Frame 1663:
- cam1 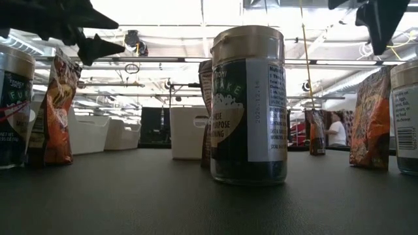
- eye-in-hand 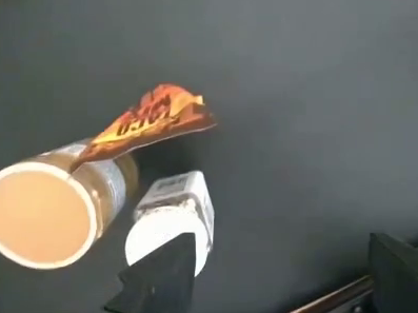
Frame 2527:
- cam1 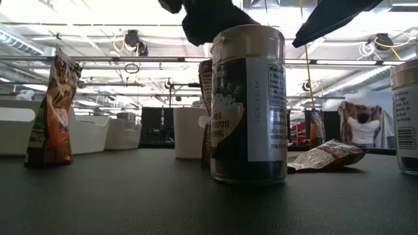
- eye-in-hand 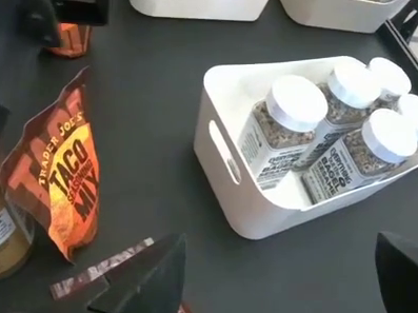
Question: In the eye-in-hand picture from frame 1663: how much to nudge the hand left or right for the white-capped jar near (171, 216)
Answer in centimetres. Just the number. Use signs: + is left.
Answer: 4.7

